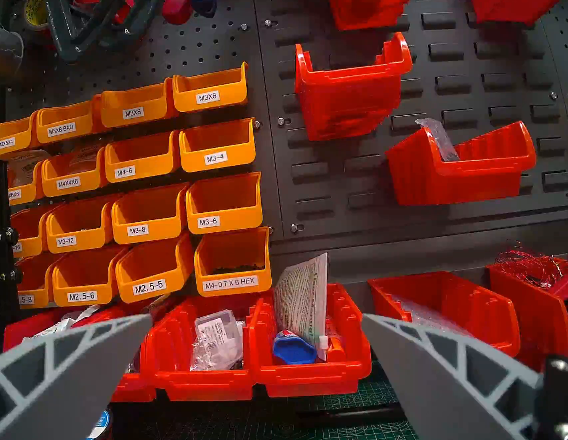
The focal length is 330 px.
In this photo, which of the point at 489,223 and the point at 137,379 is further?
the point at 489,223

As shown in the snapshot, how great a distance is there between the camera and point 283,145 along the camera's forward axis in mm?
457

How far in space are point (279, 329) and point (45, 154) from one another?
0.42 m

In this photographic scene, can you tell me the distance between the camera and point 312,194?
1.496ft

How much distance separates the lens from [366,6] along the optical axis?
387mm

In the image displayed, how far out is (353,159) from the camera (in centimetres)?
45.4

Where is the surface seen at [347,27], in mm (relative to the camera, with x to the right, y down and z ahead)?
(91, -267, 437)

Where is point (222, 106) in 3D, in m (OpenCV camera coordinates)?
(-0.072, -0.138, 0.384)

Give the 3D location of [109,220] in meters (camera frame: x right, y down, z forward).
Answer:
(-0.224, -0.001, 0.393)

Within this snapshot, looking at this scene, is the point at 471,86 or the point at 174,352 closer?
the point at 174,352

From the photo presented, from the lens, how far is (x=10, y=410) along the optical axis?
0.178ft

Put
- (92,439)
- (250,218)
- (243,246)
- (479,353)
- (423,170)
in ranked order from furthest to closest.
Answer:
(243,246), (250,218), (423,170), (92,439), (479,353)

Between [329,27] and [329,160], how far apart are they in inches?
7.72

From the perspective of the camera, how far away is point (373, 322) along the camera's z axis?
102 mm

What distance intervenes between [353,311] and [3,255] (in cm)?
41.1

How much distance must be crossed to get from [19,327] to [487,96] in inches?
27.34

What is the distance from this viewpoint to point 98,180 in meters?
0.39

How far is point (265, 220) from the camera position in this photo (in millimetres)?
457

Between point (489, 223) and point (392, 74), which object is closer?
point (392, 74)

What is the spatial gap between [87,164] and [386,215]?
0.43 metres

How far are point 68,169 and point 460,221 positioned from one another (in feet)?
1.85

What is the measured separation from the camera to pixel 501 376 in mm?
66

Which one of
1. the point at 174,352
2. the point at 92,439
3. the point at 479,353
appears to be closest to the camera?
the point at 479,353
